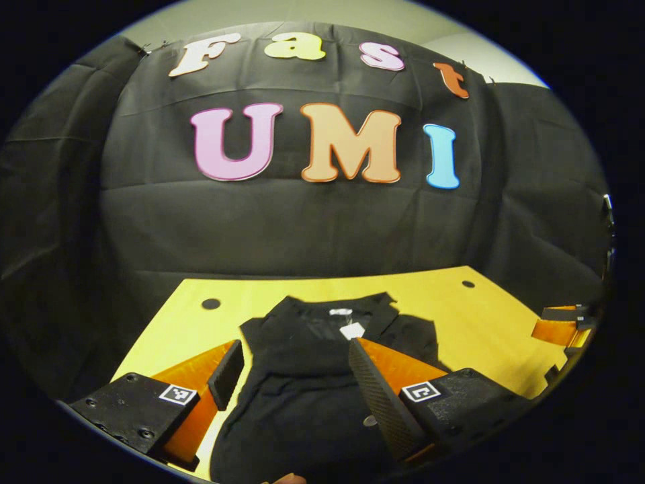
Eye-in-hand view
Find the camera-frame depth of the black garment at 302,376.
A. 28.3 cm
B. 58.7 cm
A
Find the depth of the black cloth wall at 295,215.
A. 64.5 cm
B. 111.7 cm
A
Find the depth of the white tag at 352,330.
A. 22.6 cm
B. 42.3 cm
B
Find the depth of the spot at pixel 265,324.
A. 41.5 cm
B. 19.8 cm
A
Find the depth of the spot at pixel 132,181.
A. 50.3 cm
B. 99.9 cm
A
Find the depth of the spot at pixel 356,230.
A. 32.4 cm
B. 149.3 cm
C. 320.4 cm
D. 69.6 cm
D
